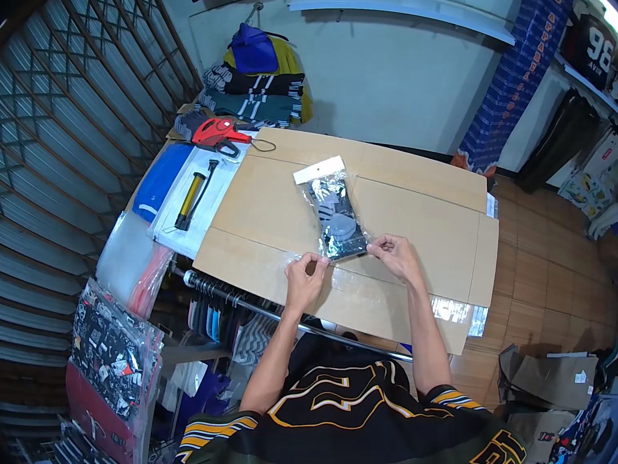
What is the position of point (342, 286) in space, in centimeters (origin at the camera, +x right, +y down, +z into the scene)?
(7.7, 12.7, 56.2)

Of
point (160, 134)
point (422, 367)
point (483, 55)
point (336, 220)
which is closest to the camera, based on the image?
point (422, 367)

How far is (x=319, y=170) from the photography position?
2.155 ft

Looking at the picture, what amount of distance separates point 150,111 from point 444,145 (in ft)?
7.33

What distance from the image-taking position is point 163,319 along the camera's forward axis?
99.9 cm

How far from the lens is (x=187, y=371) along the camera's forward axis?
2.163 feet

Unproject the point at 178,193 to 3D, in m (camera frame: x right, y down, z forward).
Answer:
(-0.430, -0.128, 0.726)

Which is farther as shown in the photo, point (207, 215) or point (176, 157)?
point (176, 157)

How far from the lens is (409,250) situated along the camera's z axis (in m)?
0.48

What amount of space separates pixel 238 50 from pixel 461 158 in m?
1.51

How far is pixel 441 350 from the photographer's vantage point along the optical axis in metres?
0.39

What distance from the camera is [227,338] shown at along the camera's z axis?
830 millimetres

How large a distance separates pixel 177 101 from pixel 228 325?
5.840 ft

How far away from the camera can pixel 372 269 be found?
564 millimetres

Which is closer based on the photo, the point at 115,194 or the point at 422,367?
the point at 422,367

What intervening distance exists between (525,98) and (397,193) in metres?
1.29

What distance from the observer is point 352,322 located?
1.704 ft

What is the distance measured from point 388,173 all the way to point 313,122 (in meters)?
1.31

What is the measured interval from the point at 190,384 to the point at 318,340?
47.6cm

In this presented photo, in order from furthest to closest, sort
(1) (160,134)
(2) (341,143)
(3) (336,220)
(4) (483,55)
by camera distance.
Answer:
(1) (160,134) → (4) (483,55) → (2) (341,143) → (3) (336,220)

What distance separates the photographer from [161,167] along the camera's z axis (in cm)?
93.3

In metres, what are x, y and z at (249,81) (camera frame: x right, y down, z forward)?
(-0.280, -0.693, 0.962)

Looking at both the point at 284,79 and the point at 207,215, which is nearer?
the point at 207,215
